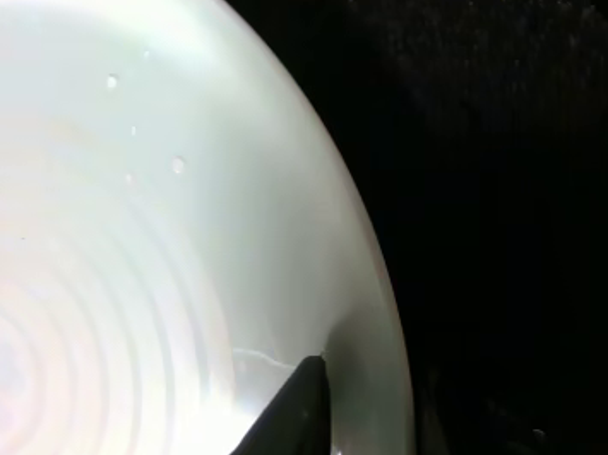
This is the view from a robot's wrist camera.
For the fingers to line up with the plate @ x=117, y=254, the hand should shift 1.8 inches to the left.
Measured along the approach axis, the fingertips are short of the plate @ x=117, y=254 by 0.7 inches.
